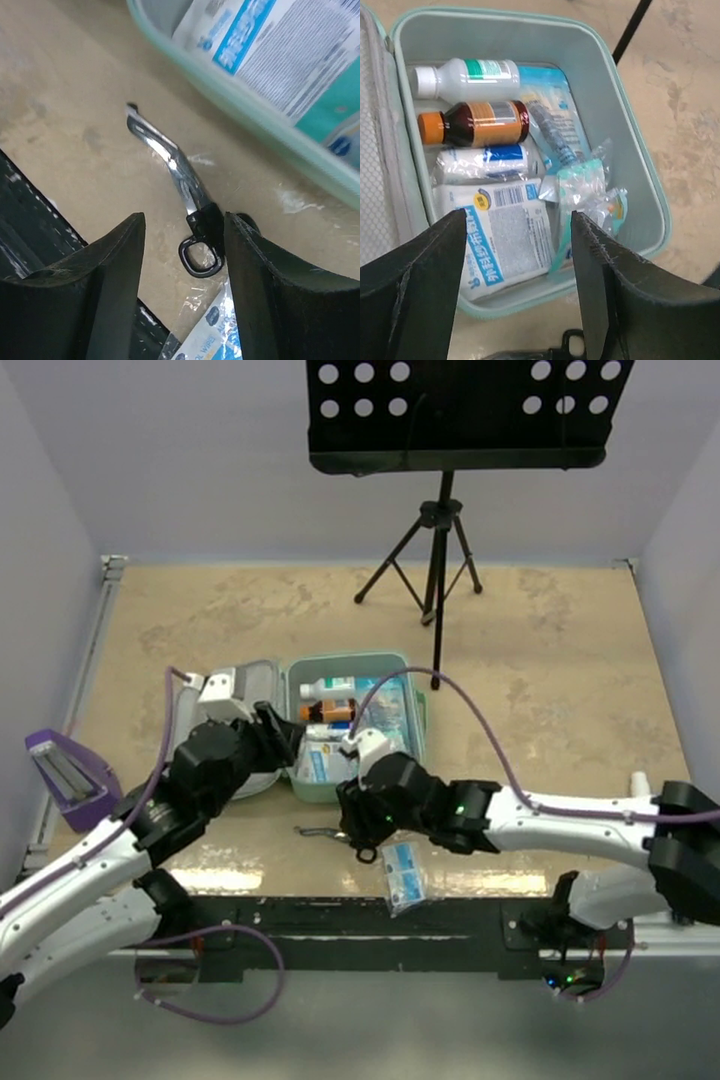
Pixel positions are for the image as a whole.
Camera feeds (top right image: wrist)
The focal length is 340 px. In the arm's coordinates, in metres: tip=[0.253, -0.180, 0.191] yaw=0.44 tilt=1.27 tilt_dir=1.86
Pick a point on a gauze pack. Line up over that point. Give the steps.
Gauze pack: pixel (505, 242)
Spot straight below the gripper: (433, 260)
Error right in the image ≈ 0.056 m
Error up in the image ≈ 0.017 m
Image right, in the arm's axes = (cos(yaw), sin(yaw)) = (cos(0.44), sin(0.44)) = (0.905, 0.426)
Image up, in the arm's axes = (-sin(yaw), cos(yaw)) = (-0.426, 0.905)
Move = error right · image right + error up · image up = 0.056 · (0.905, 0.426) + 0.017 · (-0.426, 0.905) = (0.043, 0.039) m
Target = tip + move = (0.253, -0.180) + (0.043, 0.039) = (0.296, -0.141) m
Distance to move = √(0.043² + 0.039²) = 0.058 m
Already lined up (within 0.02 m)? 0.058 ≥ 0.02, so no
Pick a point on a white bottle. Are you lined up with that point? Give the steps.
White bottle: pixel (470, 76)
Spot straight below the gripper: (433, 260)
Error right in the image ≈ 0.005 m
Error up in the image ≈ 0.160 m
Image right, in the arm's axes = (cos(yaw), sin(yaw)) = (cos(0.44), sin(0.44)) = (0.905, 0.426)
Image up, in the arm's axes = (-sin(yaw), cos(yaw)) = (-0.426, 0.905)
Move = error right · image right + error up · image up = 0.005 · (0.905, 0.426) + 0.160 · (-0.426, 0.905) = (-0.064, 0.147) m
Target = tip + move = (0.253, -0.180) + (-0.064, 0.147) = (0.189, -0.033) m
Distance to move = √((-0.064)² + 0.147²) = 0.160 m
Lined up (within 0.02 m)? 0.160 ≥ 0.02, so no
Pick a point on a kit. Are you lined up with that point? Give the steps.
Kit: pixel (639, 159)
Spot straight below the gripper: (433, 260)
Error right in the image ≈ 0.179 m
Error up in the image ≈ 0.100 m
Image right, in the arm's axes = (cos(yaw), sin(yaw)) = (cos(0.44), sin(0.44)) = (0.905, 0.426)
Image up, in the arm's axes = (-sin(yaw), cos(yaw)) = (-0.426, 0.905)
Move = error right · image right + error up · image up = 0.179 · (0.905, 0.426) + 0.100 · (-0.426, 0.905) = (0.119, 0.167) m
Target = tip + move = (0.253, -0.180) + (0.119, 0.167) = (0.372, -0.013) m
Distance to move = √(0.119² + 0.167²) = 0.205 m
Lined up (within 0.02 m)? 0.205 ≥ 0.02, so no
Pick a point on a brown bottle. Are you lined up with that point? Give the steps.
Brown bottle: pixel (474, 122)
Spot straight below the gripper: (433, 260)
Error right in the image ≈ 0.012 m
Error up in the image ≈ 0.116 m
Image right, in the arm's axes = (cos(yaw), sin(yaw)) = (cos(0.44), sin(0.44)) = (0.905, 0.426)
Image up, in the arm's axes = (-sin(yaw), cos(yaw)) = (-0.426, 0.905)
Move = error right · image right + error up · image up = 0.012 · (0.905, 0.426) + 0.116 · (-0.426, 0.905) = (-0.039, 0.110) m
Target = tip + move = (0.253, -0.180) + (-0.039, 0.110) = (0.214, -0.070) m
Distance to move = √((-0.039)² + 0.110²) = 0.117 m
Lined up (within 0.02 m)? 0.117 ≥ 0.02, so no
